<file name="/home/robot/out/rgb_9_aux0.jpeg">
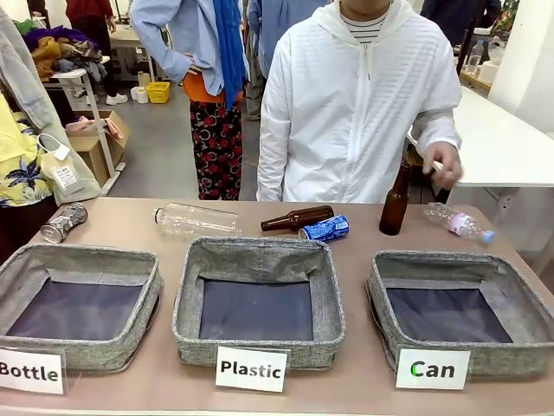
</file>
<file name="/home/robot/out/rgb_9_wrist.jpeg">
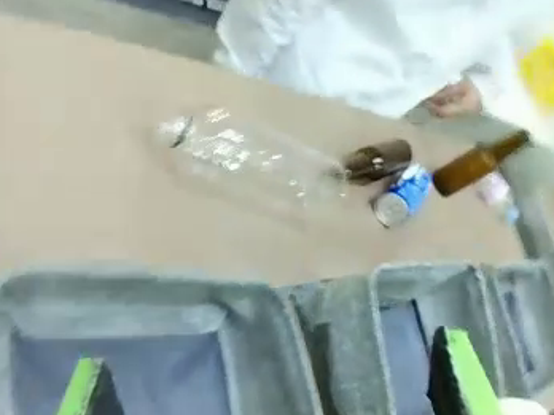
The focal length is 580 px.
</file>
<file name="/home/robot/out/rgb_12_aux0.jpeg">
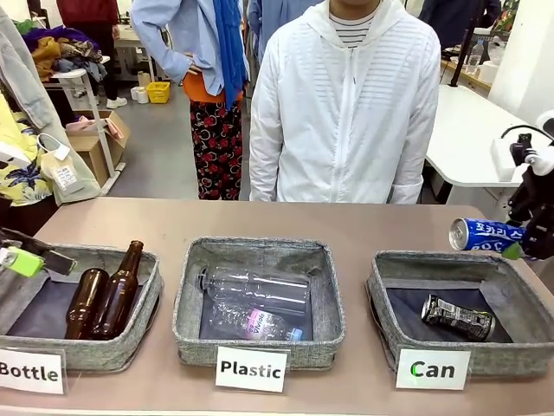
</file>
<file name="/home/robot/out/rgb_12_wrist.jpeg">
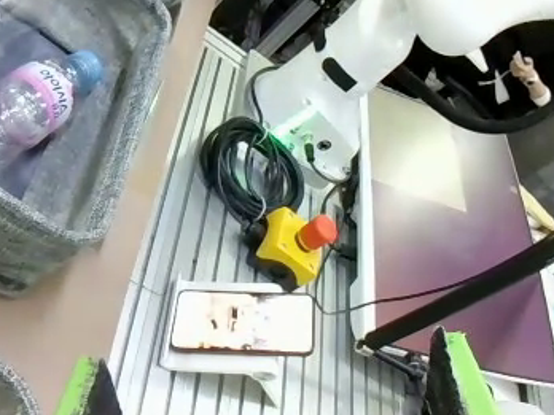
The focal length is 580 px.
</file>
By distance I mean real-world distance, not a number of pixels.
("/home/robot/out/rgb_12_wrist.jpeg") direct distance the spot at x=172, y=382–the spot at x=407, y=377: 405 mm
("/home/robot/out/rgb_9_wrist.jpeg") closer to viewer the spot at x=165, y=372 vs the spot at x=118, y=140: The spot at x=165, y=372
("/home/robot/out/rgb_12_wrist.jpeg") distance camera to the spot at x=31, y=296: 367 mm
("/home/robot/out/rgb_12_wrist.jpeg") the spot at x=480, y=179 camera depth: 1052 mm
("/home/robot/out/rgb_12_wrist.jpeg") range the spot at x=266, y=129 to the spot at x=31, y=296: 548 mm
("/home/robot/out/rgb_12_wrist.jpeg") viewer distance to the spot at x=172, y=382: 579 mm
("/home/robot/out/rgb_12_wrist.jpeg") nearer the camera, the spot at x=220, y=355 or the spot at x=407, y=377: The spot at x=220, y=355
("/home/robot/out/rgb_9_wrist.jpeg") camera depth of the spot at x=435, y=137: 1111 mm
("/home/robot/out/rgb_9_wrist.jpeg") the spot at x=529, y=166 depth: 3319 mm
